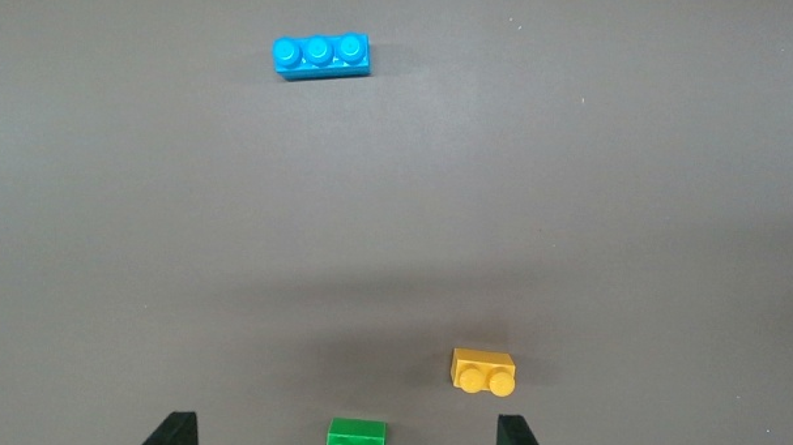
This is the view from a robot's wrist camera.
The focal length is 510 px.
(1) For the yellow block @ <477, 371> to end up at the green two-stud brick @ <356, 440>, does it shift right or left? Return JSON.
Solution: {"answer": "left"}
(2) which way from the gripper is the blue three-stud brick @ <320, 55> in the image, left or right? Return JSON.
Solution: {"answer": "left"}
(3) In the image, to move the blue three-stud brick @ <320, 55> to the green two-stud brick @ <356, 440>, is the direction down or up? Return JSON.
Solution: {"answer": "down"}
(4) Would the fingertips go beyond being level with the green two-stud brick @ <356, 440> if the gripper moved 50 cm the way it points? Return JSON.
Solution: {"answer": true}
